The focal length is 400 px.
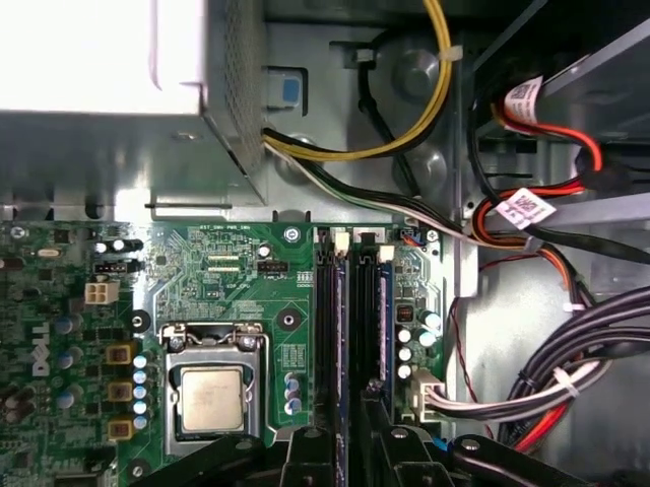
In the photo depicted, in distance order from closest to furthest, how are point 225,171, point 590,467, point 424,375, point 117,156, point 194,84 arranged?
1. point 194,84
2. point 117,156
3. point 225,171
4. point 424,375
5. point 590,467

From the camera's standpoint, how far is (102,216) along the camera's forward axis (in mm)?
205

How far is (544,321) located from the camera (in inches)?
9.30

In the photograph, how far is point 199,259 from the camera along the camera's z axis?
203mm

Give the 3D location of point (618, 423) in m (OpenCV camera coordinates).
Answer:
(0.178, 0.106, 0.241)

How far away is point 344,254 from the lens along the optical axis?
0.198 metres

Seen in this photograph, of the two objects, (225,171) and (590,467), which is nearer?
(225,171)

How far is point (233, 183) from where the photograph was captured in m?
0.134

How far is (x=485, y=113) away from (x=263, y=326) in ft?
0.497

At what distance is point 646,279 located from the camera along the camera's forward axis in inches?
6.63

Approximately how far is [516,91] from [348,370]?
0.146 meters

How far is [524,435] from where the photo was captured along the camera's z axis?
16.5 centimetres

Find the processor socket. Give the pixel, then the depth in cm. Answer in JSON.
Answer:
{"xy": [210, 397], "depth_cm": 19.8}

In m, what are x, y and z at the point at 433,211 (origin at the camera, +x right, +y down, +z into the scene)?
(0.056, -0.019, 0.204)

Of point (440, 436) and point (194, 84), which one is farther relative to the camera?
point (440, 436)

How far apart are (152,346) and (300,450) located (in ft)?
0.424

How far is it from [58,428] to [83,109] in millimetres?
199

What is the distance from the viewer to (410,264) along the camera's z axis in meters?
0.212
